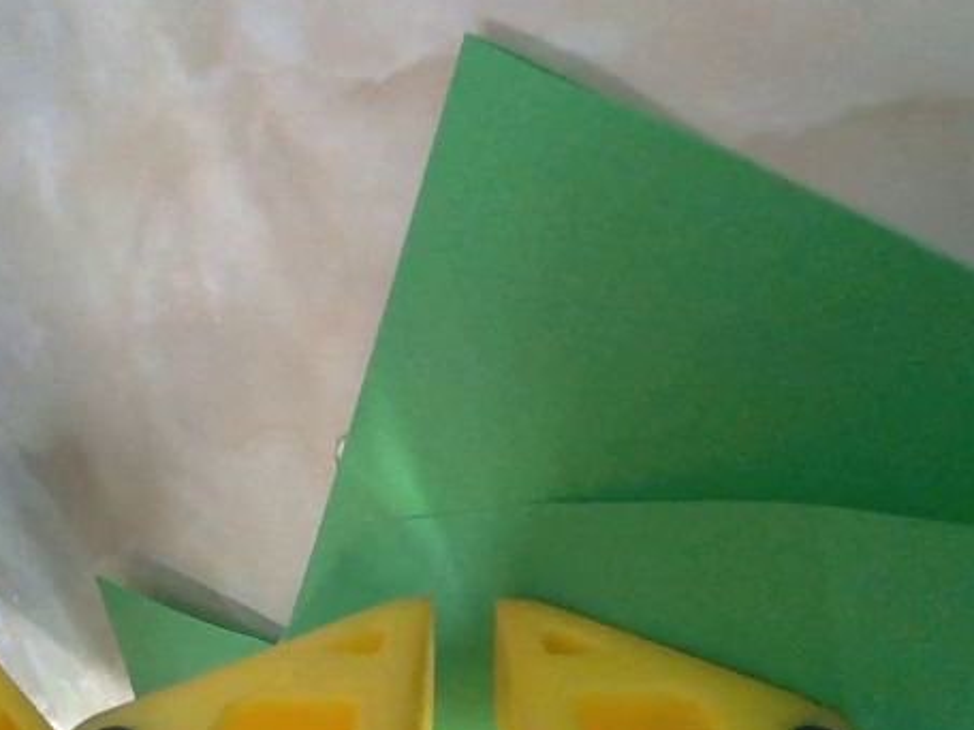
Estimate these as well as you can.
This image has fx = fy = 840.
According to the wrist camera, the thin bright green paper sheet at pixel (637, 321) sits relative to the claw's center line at 4.0 centimeters up.
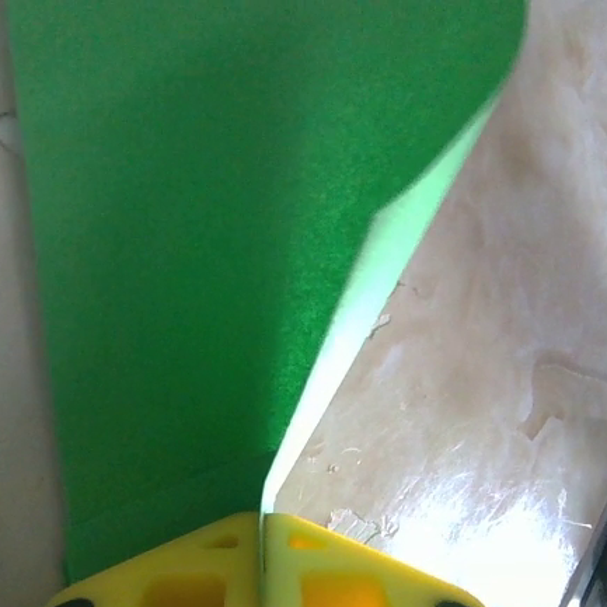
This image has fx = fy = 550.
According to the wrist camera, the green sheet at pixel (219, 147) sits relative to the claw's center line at 6.0 centimeters up.
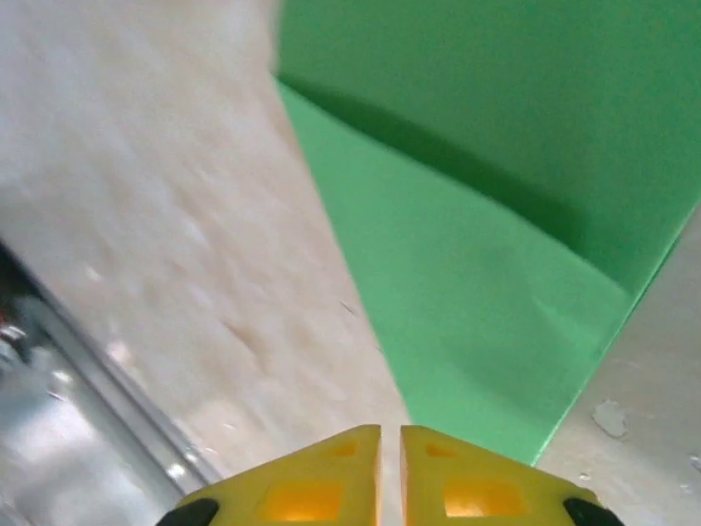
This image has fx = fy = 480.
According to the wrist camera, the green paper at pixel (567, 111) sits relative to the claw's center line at 6.1 centimeters up.
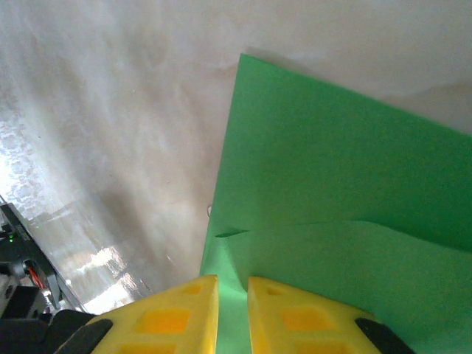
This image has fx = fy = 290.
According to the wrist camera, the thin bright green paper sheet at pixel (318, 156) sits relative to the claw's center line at 5.0 centimeters up.
